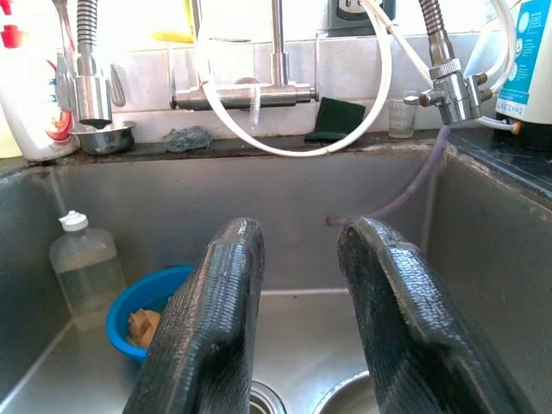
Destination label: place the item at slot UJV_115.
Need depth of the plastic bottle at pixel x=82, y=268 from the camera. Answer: approx. 46.1 centimeters
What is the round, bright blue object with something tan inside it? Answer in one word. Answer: Bowl
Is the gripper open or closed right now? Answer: The gripper is open.
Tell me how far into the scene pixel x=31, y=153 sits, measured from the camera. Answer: approx. 44.8 centimeters
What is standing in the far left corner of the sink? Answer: A clear plastic bottle
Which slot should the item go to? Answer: Slot UJV_115
